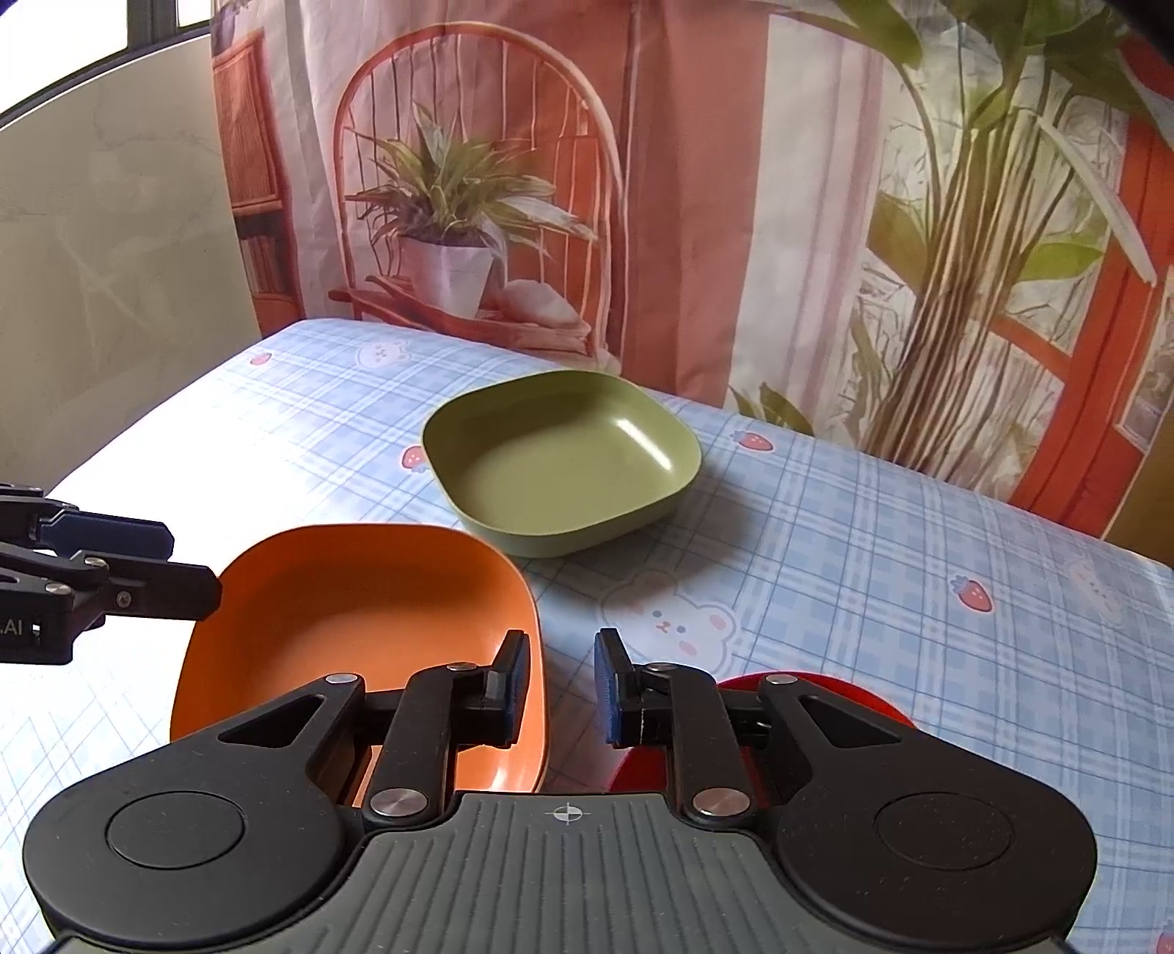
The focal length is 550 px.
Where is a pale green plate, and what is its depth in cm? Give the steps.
Location: (556, 461)
Edge pixels: (446, 493), (685, 424)
Span in pixels = sqrt((685 - 446)**2 + (493 - 424)**2) = 249 px
Real span ~ 14.7 cm
Depth = focal length * real span / span in pixels = 550 * 14.7 / 249 = 32.5 cm
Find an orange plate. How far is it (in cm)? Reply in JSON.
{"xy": [376, 601], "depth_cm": 26.0}
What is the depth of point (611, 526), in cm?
26.3
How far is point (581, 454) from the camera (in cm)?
34.7
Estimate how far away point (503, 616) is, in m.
0.24
